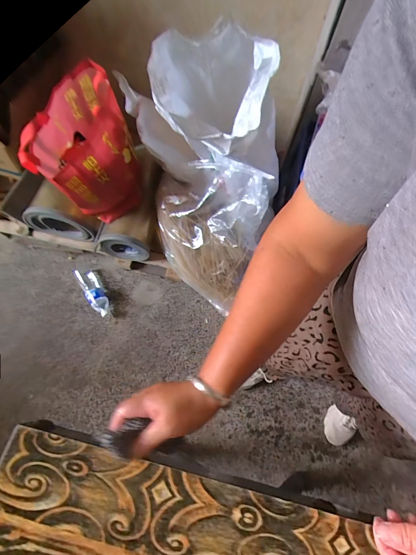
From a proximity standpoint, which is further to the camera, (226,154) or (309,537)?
(226,154)

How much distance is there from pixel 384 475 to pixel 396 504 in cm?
12.8

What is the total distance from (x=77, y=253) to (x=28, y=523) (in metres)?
1.05

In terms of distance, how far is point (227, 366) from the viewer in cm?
30.4

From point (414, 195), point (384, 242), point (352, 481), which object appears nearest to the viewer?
point (414, 195)

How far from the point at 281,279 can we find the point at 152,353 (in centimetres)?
87.7

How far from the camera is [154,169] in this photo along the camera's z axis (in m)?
0.98

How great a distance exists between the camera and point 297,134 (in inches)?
41.45

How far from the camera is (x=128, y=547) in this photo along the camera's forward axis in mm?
277

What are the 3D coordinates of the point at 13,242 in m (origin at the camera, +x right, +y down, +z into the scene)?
(-0.824, -0.149, 1.194)

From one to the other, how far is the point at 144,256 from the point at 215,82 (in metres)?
0.61

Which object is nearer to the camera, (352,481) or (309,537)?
(309,537)

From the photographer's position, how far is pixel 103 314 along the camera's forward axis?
108.4 cm

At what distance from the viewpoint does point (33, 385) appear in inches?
39.94

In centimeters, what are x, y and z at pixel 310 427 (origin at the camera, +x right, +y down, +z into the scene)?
(36.2, 52.9, 99.2)

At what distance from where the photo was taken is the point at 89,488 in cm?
29.4

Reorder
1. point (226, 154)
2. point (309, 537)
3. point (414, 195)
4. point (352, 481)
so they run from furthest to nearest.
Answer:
point (352, 481), point (226, 154), point (309, 537), point (414, 195)

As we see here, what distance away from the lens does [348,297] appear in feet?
1.28

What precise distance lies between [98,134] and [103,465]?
0.80m

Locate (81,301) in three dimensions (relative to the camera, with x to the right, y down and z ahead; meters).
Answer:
(-0.515, 0.097, 1.148)

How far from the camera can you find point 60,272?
119.1cm

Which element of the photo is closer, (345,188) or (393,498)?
(345,188)

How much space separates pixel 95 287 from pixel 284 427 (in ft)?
2.89
